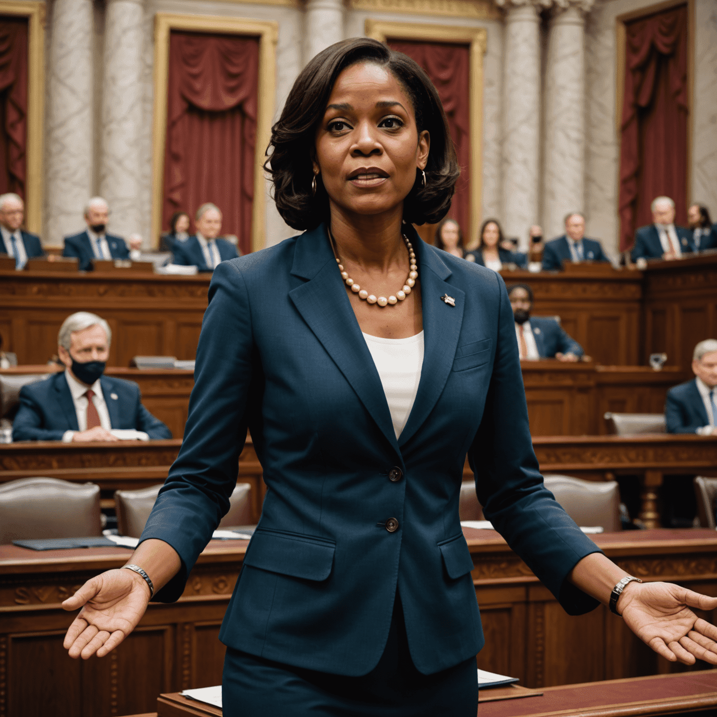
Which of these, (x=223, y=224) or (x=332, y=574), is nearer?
(x=332, y=574)

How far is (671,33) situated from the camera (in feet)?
42.5

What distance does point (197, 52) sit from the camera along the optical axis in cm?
1285

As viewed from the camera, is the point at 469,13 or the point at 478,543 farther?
the point at 469,13

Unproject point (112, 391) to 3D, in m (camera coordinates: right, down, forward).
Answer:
(-1.37, 0.19, 5.80)

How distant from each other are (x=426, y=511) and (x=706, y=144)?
12.2 meters

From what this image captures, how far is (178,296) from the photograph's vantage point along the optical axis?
346 inches

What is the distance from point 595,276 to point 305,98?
348 inches

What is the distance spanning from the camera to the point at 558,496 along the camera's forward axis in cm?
426

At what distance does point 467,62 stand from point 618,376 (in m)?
6.56

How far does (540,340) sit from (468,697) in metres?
7.17

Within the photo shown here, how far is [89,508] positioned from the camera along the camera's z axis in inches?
151

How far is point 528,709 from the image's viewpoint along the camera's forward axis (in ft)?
6.91

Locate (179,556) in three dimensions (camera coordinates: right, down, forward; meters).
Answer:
(-0.22, 0.24, 1.26)

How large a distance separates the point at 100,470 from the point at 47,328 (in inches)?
144

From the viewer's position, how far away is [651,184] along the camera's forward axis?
521 inches

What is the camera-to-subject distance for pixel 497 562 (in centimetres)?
348

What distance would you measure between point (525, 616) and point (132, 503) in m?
1.44

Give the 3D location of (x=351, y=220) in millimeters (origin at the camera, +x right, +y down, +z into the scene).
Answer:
(-10, -189, 1419)

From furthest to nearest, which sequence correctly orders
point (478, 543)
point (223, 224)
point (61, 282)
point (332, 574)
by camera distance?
point (223, 224)
point (61, 282)
point (478, 543)
point (332, 574)

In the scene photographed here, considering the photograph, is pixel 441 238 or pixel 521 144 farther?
pixel 521 144

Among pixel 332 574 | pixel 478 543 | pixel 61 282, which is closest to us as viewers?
pixel 332 574

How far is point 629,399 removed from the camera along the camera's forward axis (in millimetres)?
8671
